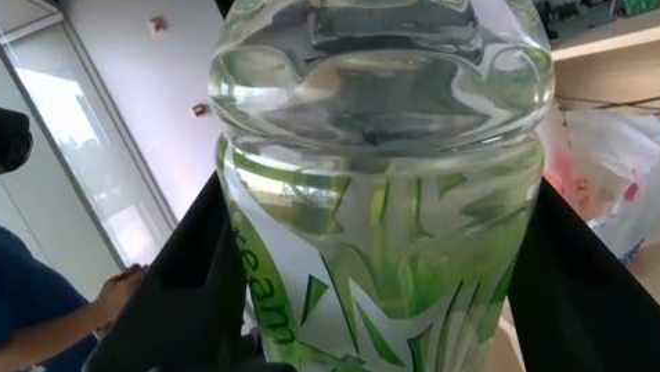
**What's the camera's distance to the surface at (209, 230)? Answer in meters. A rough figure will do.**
Maybe 0.10m.

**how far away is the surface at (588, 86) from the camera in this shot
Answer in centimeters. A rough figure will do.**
About 97cm from the camera.

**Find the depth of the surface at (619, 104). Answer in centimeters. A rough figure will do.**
86cm or so.

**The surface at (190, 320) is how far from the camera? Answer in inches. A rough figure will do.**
That's 3in.

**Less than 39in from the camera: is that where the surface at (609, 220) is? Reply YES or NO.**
YES

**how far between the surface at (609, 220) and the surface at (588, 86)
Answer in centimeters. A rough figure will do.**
The distance is about 65cm.

